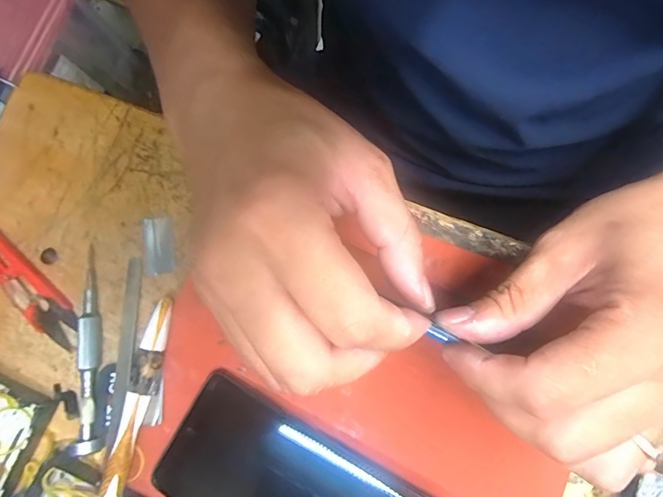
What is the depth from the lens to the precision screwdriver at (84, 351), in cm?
26.1
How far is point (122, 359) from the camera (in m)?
0.26
